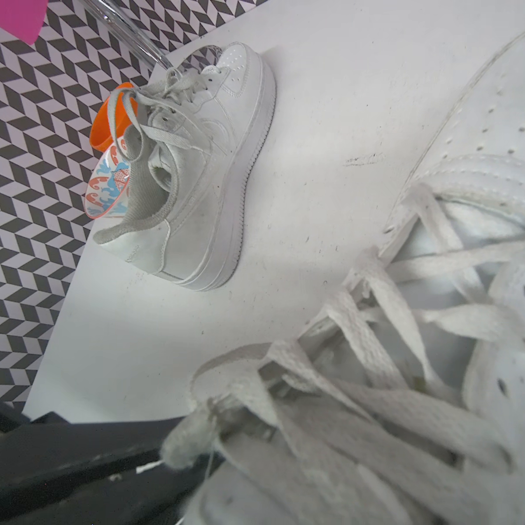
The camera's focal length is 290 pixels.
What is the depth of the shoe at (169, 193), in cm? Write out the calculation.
True size ≈ 18.0 cm
Edge pixels: (151, 273), (198, 73)
Apparent size = sqrt((198 - 151)^2 + (273 - 73)^2) = 205 px
Depth = focal length * true size / apparent size = 290 * 18.0 / 205 = 25.5 cm
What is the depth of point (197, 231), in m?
0.259
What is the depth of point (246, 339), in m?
0.264
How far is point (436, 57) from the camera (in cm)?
24.6
